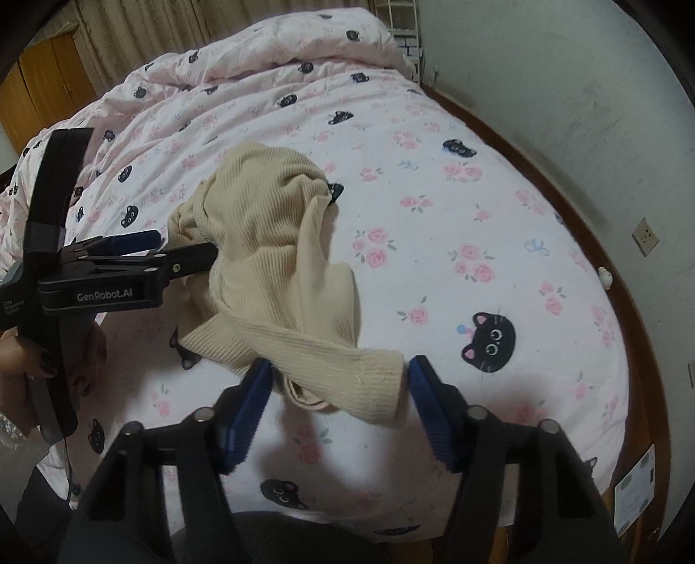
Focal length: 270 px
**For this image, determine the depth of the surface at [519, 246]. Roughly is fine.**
Roughly 14 centimetres

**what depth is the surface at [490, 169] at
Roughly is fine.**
Roughly 18 centimetres

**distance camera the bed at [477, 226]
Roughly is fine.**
Roughly 16 centimetres

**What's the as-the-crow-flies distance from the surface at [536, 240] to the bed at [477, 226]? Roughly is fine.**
Roughly 5 centimetres

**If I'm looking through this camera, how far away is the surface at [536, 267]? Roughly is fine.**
Roughly 13 centimetres

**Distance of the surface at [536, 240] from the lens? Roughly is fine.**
Roughly 14 centimetres

